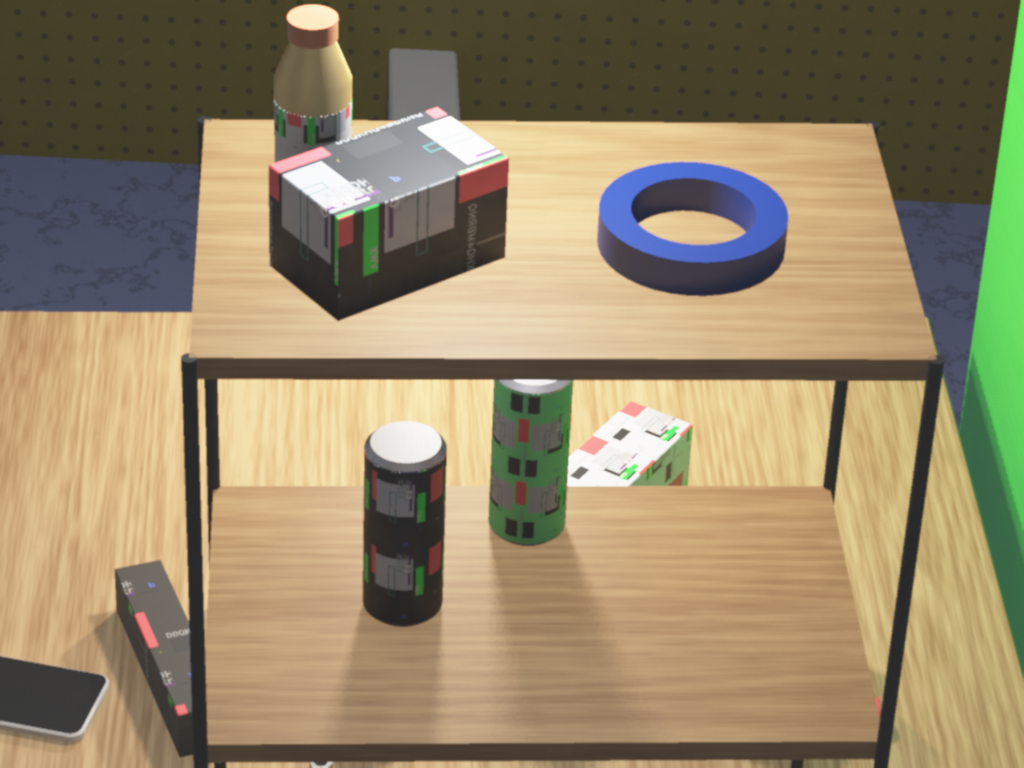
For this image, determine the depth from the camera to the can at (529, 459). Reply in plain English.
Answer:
Somewhere near 2.09 m.
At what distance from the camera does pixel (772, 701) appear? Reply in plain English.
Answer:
Around 2.02 m.
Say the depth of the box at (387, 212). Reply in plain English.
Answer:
About 1.81 m from the camera.
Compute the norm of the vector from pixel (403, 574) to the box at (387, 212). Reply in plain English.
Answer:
I get 0.31 m.
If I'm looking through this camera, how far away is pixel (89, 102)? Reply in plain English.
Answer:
4.74 m, roughly.
